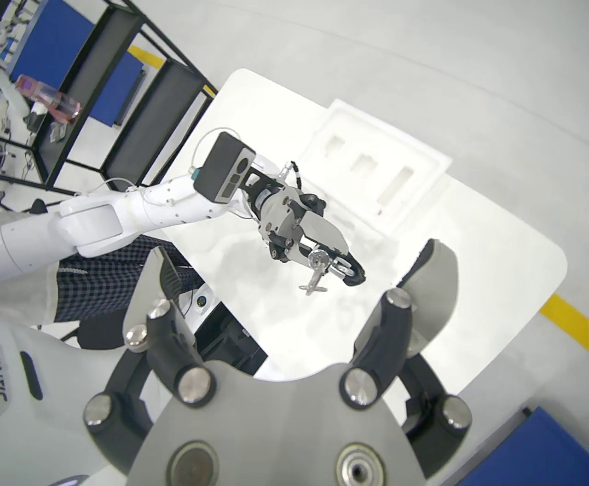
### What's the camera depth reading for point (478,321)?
411 millimeters

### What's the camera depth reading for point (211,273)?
659 millimeters

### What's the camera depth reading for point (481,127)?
933 millimeters

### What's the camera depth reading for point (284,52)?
1356 millimeters

